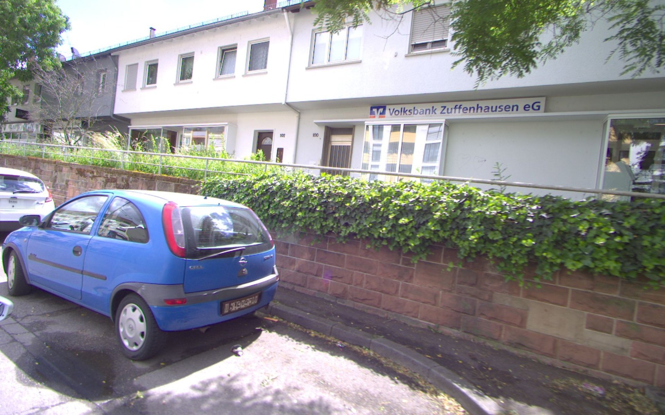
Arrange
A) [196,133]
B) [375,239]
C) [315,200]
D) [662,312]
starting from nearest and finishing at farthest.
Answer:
[662,312], [375,239], [315,200], [196,133]

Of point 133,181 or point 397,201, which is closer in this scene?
point 397,201

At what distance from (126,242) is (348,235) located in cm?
250

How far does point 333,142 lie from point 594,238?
9.84 metres

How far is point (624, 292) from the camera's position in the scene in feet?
10.7

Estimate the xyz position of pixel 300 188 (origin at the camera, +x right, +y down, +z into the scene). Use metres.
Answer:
(-0.50, -0.40, 5.04)

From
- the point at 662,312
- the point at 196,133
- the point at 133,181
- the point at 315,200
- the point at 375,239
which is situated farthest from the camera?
the point at 196,133

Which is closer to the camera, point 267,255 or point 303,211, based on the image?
point 267,255

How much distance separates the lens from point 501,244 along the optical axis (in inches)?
143

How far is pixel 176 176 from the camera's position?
24.8 feet

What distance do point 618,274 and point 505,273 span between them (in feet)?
3.15

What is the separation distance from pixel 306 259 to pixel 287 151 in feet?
28.4

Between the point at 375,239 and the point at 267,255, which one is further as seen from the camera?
the point at 375,239

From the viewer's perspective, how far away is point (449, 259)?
407 cm

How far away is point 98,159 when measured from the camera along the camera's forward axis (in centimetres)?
898

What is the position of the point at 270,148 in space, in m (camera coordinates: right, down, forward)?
(-2.57, -2.68, 13.88)

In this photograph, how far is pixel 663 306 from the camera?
10.2 feet

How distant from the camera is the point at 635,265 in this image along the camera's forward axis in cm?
311

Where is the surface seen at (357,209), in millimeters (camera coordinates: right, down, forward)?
(319, -90, 4534)

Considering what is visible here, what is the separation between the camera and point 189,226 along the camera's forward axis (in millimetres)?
3062

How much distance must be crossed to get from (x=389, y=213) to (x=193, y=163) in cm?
471

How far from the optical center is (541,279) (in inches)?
135

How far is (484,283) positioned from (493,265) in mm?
221
